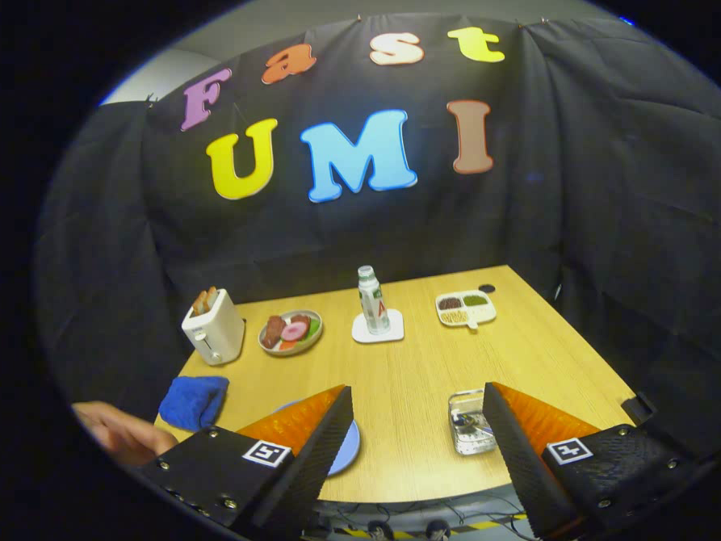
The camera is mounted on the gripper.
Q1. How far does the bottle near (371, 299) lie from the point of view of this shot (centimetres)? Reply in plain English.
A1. Maybe 62.4 cm.

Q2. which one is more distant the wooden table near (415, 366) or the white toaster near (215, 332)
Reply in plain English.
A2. The white toaster is more distant.

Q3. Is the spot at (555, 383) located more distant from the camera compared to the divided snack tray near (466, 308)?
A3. No

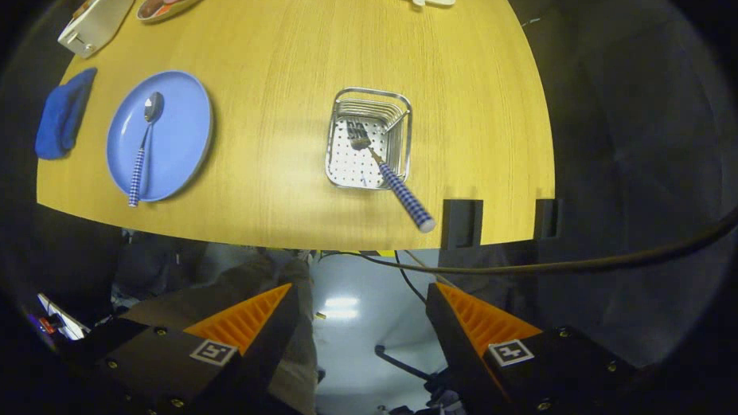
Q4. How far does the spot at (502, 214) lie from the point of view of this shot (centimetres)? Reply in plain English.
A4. Maybe 36.0 cm.

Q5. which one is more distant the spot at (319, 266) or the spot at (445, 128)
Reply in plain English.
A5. The spot at (319, 266) is more distant.

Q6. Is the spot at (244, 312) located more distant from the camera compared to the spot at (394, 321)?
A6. No

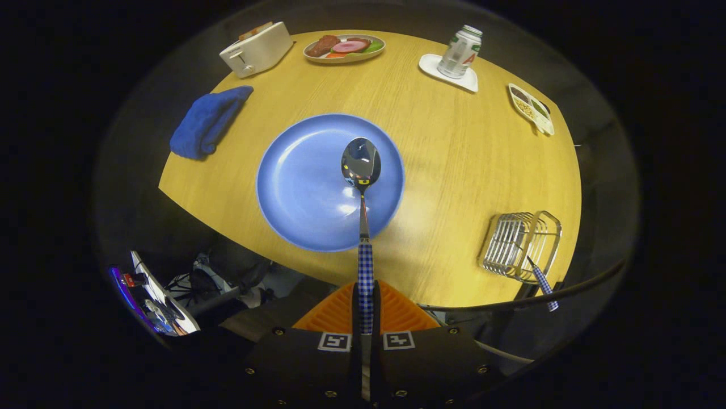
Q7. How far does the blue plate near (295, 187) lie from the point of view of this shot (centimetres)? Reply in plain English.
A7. Maybe 25.6 cm.

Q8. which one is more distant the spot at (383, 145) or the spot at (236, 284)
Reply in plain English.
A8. The spot at (236, 284) is more distant.

